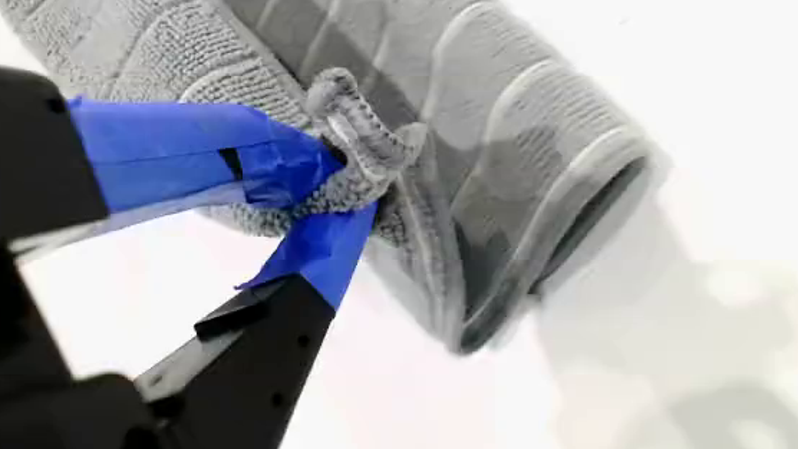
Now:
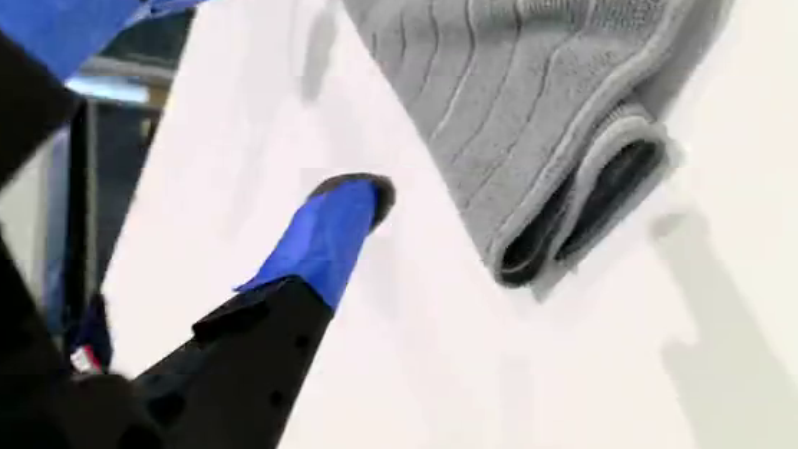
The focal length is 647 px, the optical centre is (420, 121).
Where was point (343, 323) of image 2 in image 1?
hidden
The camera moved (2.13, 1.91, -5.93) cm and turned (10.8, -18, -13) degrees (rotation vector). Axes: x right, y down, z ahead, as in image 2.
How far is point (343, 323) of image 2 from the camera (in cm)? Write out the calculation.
Same point in image 1: hidden, so can't triangulate
Estimated depth ~ 36.7 cm
